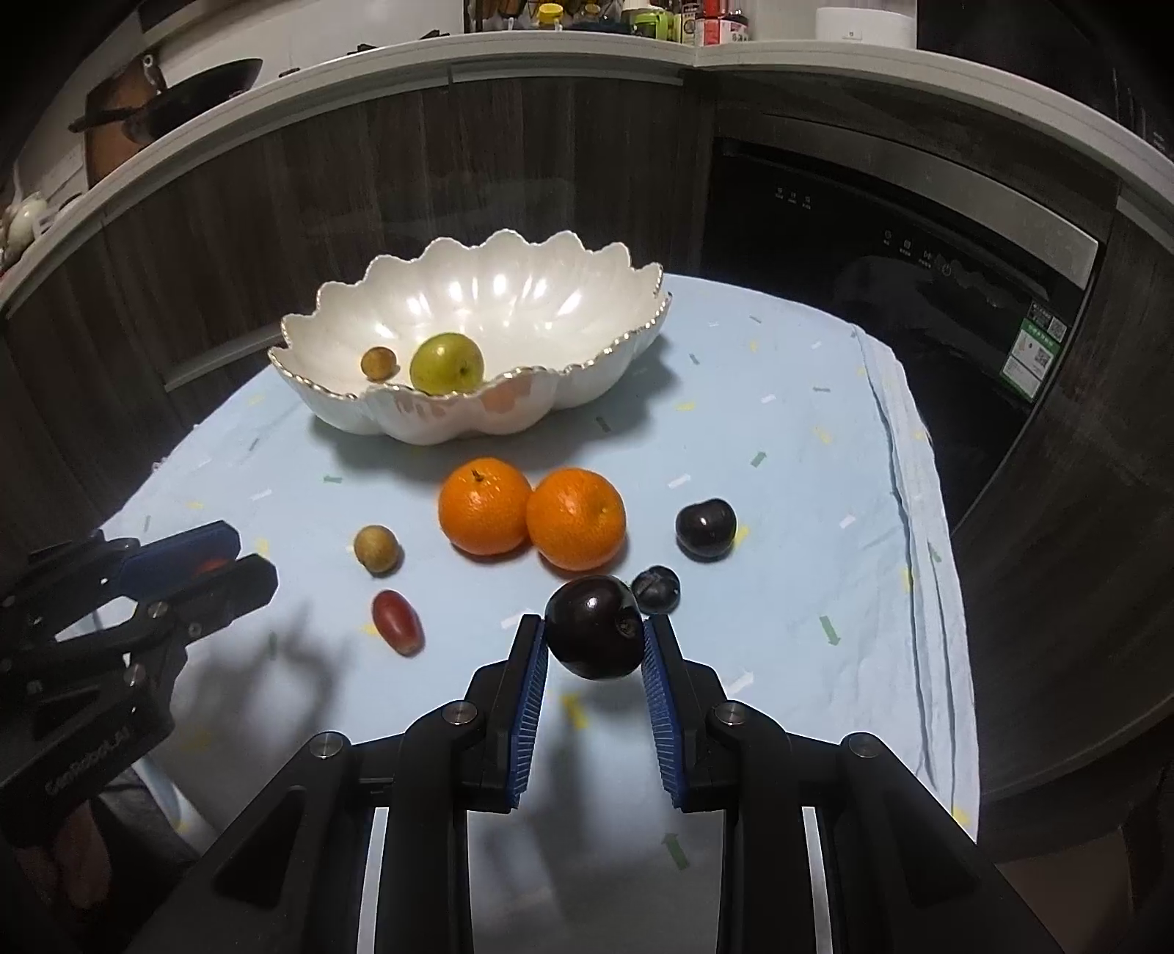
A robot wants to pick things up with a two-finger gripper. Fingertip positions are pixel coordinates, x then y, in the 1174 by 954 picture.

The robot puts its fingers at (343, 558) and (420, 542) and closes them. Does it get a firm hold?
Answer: Yes

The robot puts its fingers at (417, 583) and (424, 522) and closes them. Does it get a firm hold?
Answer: No

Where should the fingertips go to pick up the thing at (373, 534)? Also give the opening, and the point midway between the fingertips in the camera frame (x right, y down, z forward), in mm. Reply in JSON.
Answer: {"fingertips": [[345, 579], [417, 534]], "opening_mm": 43, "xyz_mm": [-102, 24, 201]}

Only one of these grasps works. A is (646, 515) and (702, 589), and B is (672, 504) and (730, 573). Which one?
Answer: B

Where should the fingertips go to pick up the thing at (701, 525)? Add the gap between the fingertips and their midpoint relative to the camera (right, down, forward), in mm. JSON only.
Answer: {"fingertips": [[699, 490], [704, 592]], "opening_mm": 61, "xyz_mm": [52, 14, 207]}

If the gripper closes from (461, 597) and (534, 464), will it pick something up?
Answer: Yes

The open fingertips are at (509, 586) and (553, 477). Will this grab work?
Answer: Yes

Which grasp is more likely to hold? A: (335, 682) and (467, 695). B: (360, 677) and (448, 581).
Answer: B

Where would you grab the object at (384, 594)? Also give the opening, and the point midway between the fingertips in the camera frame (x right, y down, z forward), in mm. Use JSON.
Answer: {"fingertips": [[362, 649], [437, 601]], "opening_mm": 40, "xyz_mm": [-83, 51, 178]}

